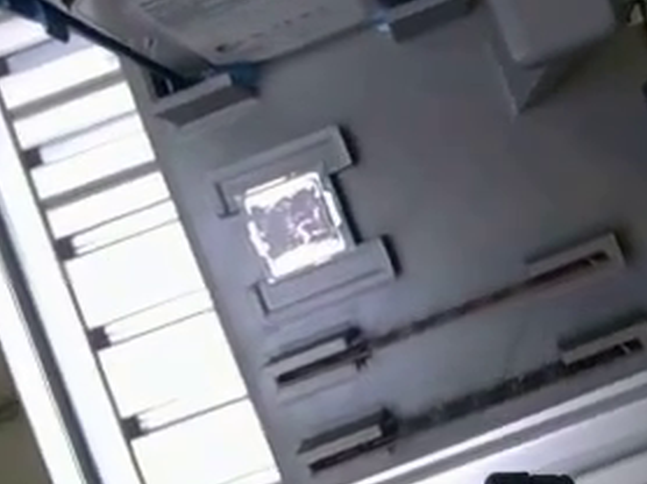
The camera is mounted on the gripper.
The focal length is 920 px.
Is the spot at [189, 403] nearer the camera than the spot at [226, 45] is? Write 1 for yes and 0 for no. 0
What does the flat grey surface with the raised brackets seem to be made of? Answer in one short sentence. It looks like smooth grey plastic or painted metal.
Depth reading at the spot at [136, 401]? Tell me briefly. I'd say 15.7 inches.
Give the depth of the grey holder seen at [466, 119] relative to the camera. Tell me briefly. I'd estimate 14.3 inches.
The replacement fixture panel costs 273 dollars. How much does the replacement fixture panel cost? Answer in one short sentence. The replacement fixture panel costs 273 dollars.
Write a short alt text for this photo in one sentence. A tilted view of a grey panel with raised brackets and slotted holders, beside a bright white slatted strip.
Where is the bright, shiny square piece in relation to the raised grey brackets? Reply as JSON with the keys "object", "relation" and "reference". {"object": "shiny square piece", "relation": "between", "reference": "two raised grey brackets"}
